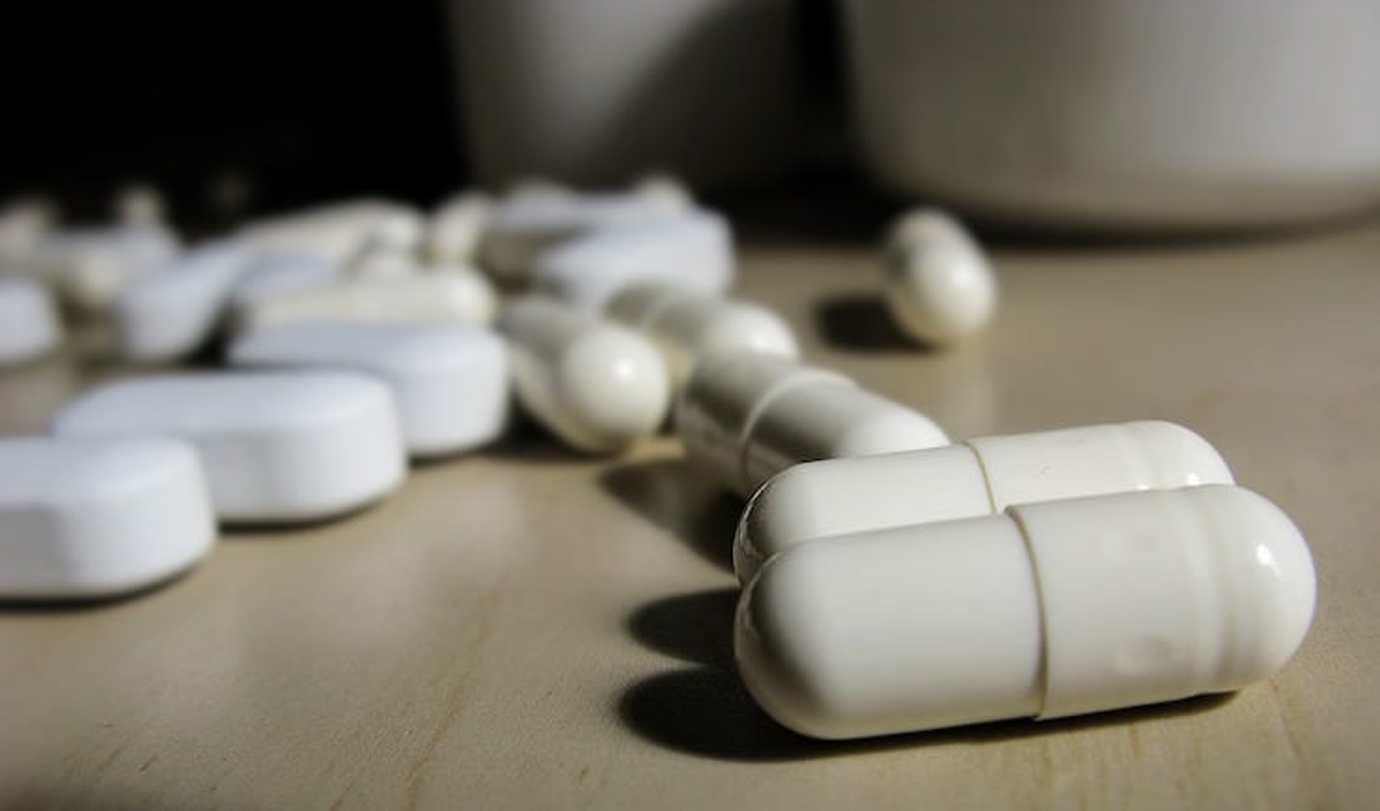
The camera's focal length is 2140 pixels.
In terms of distance to the camera, which is greater: the white capsule at (x=1026, y=614) or the small white tablet at (x=262, y=435)? The farther one is the small white tablet.
how long the white capsule at (x=1026, y=614) in real life
I need it in cm. Round it. Around 2 centimeters long.
Estimate, in the real 3D scene, the distance from the small white tablet at (x=262, y=435) to the white capsule at (x=1026, y=614). I need it in cm. Round it. Best guess: 4 centimeters.
